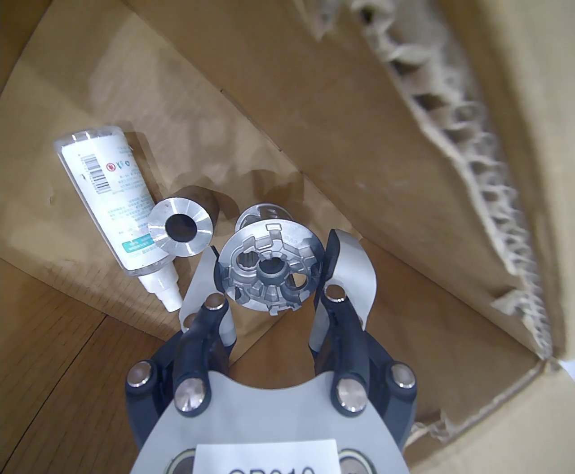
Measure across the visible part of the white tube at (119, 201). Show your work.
Real size: about 14.2 cm
Edges: (83, 130), (176, 310)
Size in pixels = sqrt((176 - 83)^2 + (310 - 130)^2) = 203 px
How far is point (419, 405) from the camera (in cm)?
10.4
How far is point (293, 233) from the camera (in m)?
0.10
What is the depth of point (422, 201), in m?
0.06
